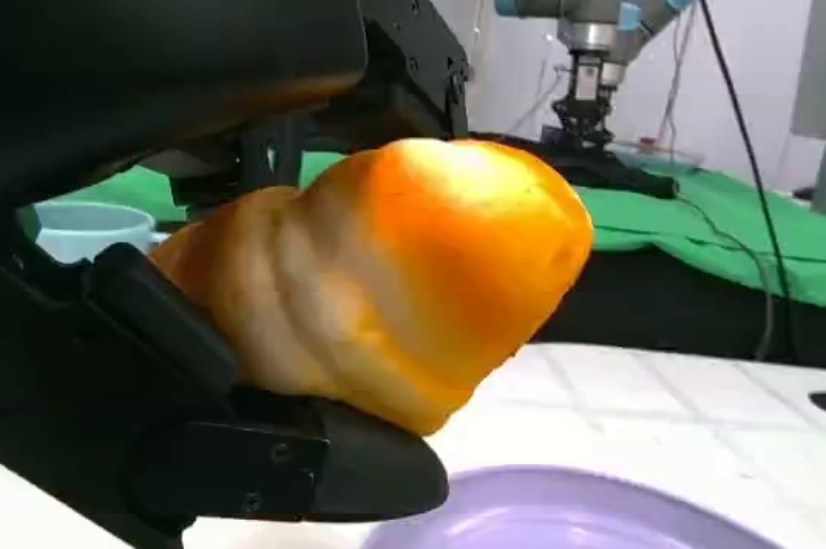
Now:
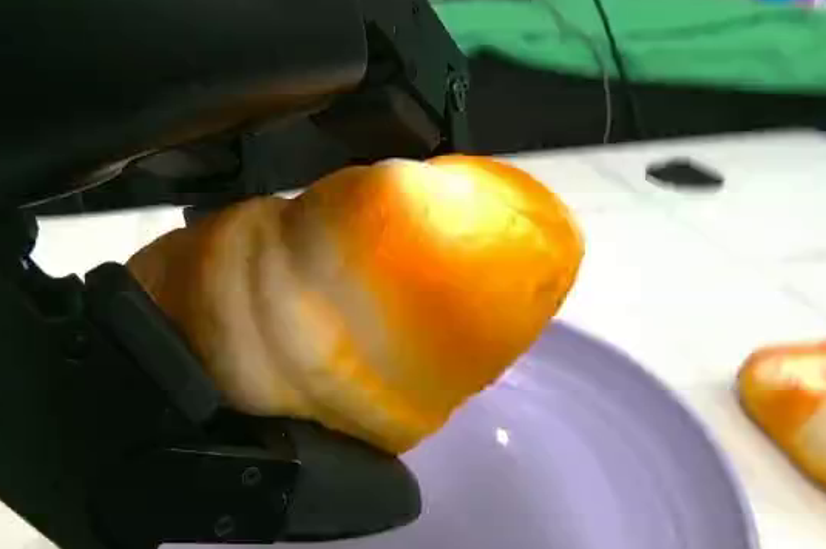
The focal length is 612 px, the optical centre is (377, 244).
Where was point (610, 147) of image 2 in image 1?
[763, 361]
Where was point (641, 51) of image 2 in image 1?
[808, 274]
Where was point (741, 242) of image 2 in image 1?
out of view
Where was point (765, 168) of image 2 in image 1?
out of view
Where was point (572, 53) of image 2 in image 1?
[737, 264]
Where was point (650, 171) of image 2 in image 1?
[811, 395]
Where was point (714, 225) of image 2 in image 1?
out of view
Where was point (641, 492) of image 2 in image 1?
out of view
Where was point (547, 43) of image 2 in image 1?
[713, 251]
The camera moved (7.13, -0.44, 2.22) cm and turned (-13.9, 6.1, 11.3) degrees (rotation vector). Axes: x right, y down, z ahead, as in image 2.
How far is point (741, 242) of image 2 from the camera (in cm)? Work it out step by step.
Match in image 1: out of view, so can't triangulate
Depth by eye ≈ 37.2 cm
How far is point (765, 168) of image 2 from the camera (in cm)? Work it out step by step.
Match in image 1: out of view, so can't triangulate
Depth by eye ≈ 48.0 cm
